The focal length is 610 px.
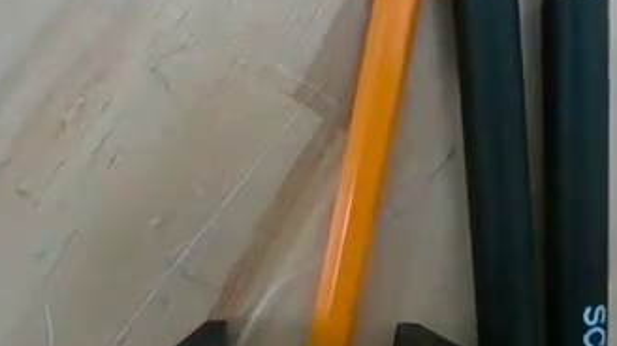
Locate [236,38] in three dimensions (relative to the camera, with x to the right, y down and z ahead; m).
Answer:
(-0.012, -0.022, 0.102)

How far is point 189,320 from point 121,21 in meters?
0.051

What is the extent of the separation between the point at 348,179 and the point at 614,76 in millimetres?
48

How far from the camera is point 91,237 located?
101mm

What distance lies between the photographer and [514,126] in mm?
102

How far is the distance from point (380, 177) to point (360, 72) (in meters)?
0.018

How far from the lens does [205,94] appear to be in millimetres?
102

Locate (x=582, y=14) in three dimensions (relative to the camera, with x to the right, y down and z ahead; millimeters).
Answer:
(42, -24, 102)

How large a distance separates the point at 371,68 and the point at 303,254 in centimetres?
3.3

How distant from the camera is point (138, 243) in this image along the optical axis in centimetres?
10.2

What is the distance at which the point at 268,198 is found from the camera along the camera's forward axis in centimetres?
10.4

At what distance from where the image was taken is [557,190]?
0.104m

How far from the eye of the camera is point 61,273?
3.97 inches

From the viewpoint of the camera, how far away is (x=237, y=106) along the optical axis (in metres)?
0.103

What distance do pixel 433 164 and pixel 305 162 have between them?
0.86 inches

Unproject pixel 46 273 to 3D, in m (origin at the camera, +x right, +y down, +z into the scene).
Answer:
(-0.045, 0.017, 0.100)

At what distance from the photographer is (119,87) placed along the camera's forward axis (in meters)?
0.101

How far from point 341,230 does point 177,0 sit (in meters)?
0.046
